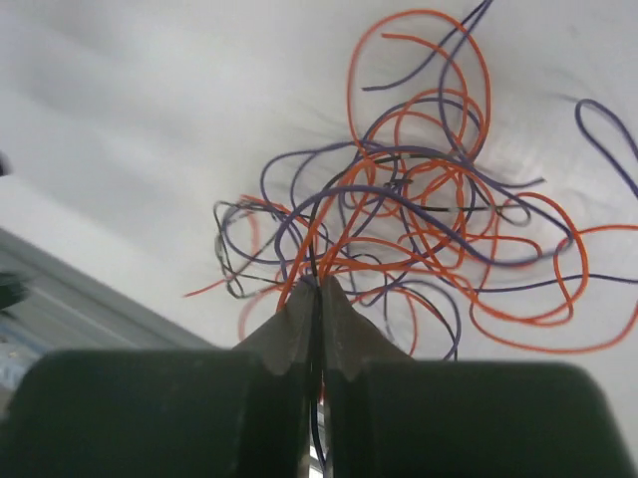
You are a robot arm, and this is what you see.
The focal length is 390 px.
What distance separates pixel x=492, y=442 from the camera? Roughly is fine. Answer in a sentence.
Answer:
It's 29 millimetres away.
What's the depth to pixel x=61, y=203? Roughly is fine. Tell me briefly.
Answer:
290 millimetres.
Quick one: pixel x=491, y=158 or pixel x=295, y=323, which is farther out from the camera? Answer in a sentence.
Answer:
Pixel x=491, y=158 is further.
